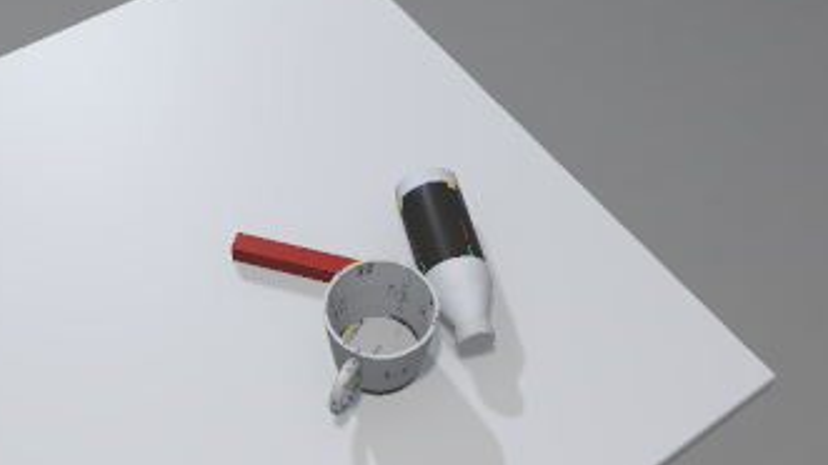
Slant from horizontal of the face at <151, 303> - 0 deg
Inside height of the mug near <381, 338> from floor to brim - 7.1 centimeters
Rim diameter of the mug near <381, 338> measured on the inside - 8.0 centimeters
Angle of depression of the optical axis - 55 deg
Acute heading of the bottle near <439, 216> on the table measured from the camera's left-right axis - 76 deg
